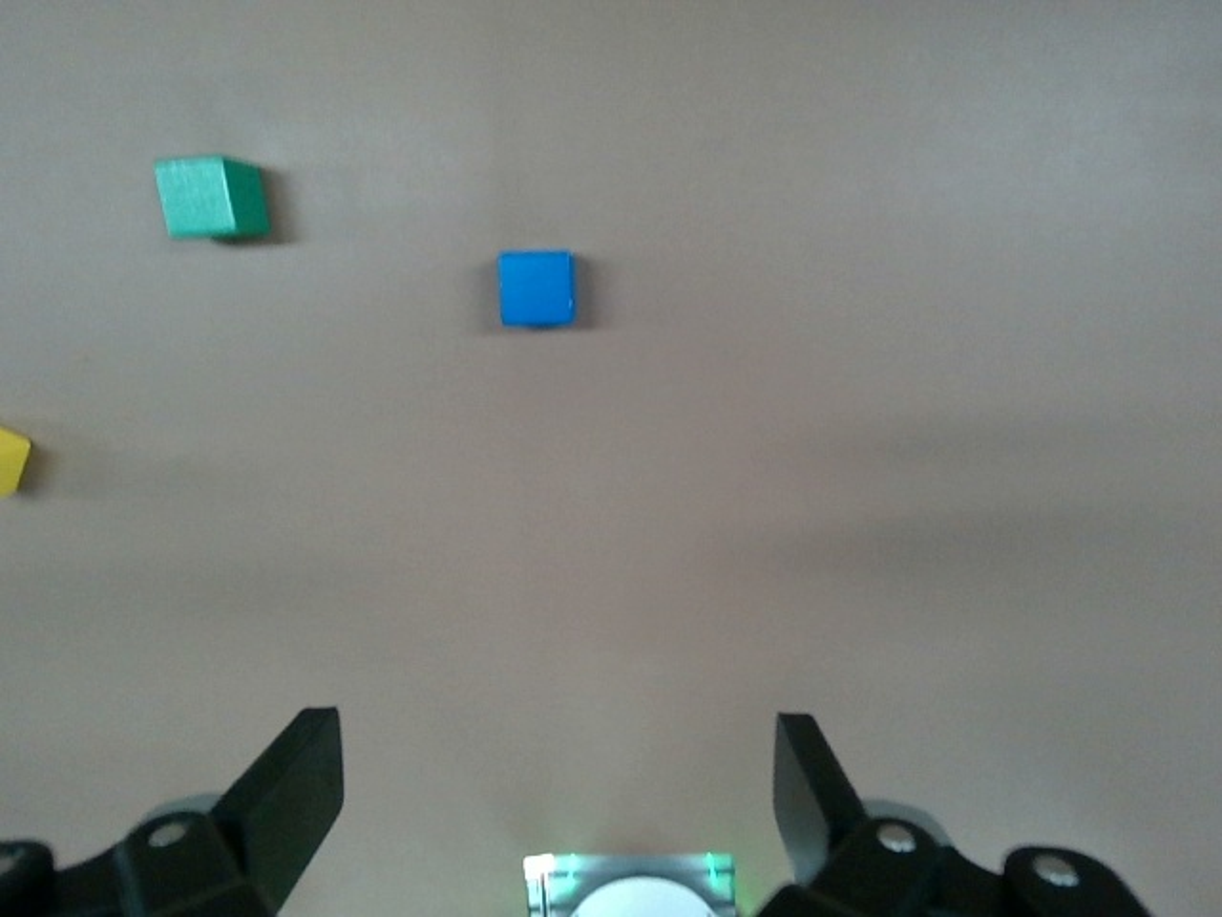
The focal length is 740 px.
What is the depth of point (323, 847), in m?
0.67
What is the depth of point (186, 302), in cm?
55.3
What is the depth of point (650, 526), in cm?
59.1
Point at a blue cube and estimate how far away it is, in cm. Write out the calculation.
Location: (537, 277)
Opposite edges: (535, 250), (539, 326)
Span in the image = sqrt((539 - 535)^2 + (326 - 250)^2) = 76 px
True span ≈ 5.1 cm
Distance = focal length * true span / span in the image = 740 * 5.1 / 76 = 49.7 cm
